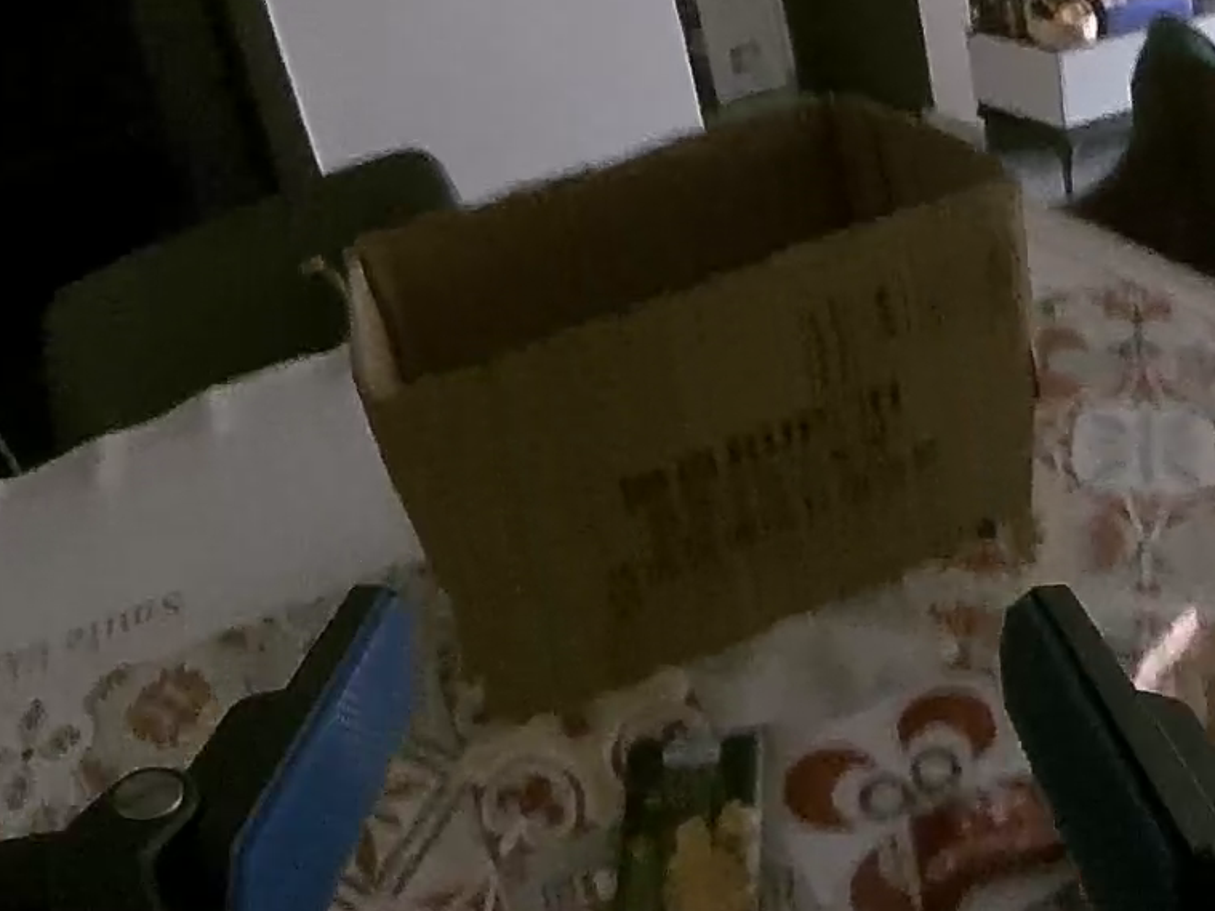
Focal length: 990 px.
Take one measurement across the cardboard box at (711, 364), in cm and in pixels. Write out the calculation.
Actual span ≈ 20.3 cm
Opposite edges: (646, 154), (789, 614)
Apparent span = √((789 - 646)² + (614 - 154)²) = 482 px
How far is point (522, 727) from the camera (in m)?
0.348
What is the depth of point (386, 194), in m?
0.731
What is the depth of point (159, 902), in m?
0.061
